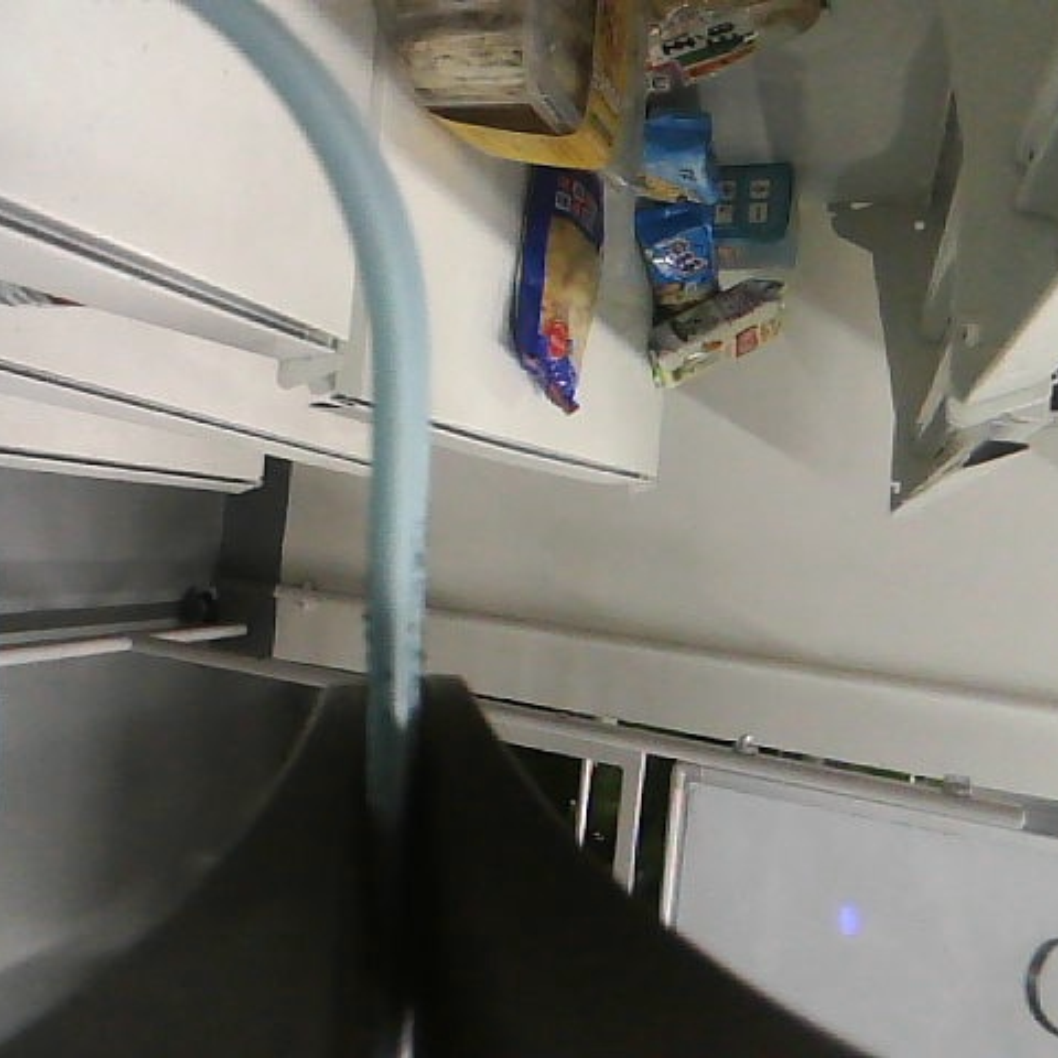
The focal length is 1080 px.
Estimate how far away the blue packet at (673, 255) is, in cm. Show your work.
True size: about 7.8 cm
Endpoints: (642, 258), (714, 253)
Size in the image = sqrt((714 - 642)^2 + (258 - 253)^2) = 72 px
Distance = focal length * true size / size in the image = 1080 * 7.8 / 72 = 117.0 cm
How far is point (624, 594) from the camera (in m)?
1.51
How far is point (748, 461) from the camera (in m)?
1.46
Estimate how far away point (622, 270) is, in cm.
107.0
